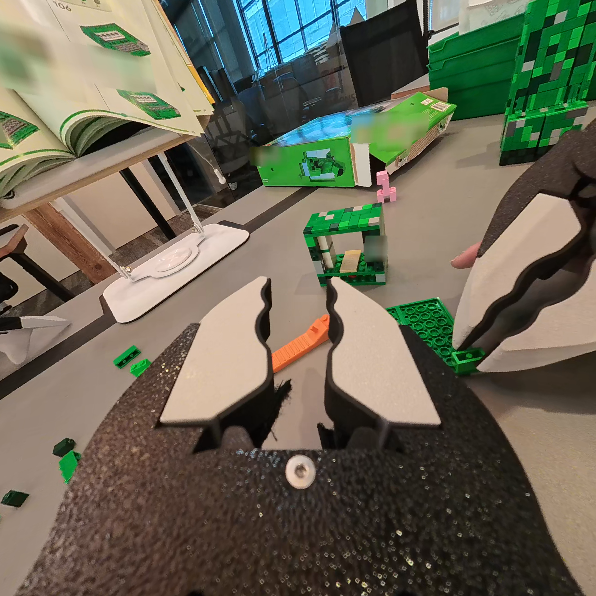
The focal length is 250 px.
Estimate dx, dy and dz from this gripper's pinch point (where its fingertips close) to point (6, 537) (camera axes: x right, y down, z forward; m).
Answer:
(-0.195, 0.169, 0.023)

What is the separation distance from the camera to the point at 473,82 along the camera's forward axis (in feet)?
1.491

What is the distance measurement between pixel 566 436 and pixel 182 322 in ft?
1.030

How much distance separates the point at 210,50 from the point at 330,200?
5.927m

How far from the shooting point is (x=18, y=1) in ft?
0.761

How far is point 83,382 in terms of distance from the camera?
262 millimetres

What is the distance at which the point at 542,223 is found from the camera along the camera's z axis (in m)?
0.126

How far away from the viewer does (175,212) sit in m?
3.517

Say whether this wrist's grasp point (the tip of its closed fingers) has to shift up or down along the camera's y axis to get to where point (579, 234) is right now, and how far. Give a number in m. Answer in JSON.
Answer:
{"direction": "up", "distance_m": 0.020}

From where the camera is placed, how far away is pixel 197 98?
0.331m

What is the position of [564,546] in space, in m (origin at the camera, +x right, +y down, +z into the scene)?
(0.104, 0.097, 0.097)

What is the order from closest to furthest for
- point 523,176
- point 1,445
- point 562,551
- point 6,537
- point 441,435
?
point 441,435 < point 562,551 < point 523,176 < point 6,537 < point 1,445

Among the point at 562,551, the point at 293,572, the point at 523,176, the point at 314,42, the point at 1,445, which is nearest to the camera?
the point at 293,572

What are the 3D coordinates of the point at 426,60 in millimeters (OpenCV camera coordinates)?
(685, -1267, 1332)

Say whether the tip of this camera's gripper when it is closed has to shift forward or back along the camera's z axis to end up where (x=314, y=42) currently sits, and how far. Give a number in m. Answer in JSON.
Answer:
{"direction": "forward", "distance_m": 3.845}

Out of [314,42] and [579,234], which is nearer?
[579,234]

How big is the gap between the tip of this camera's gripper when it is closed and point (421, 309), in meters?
0.107

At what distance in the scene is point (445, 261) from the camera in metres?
0.230

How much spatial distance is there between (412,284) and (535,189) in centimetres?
10.4

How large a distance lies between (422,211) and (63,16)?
0.431m

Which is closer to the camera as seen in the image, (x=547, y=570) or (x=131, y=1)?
(x=547, y=570)

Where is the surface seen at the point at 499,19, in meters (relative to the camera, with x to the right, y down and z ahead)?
(0.313, -0.434, 0.389)

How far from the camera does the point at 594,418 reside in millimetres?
122

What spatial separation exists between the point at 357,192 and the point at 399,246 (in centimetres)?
18.1

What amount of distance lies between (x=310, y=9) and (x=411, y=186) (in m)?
5.423

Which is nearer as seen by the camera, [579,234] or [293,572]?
[293,572]

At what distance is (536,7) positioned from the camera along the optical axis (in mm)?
253
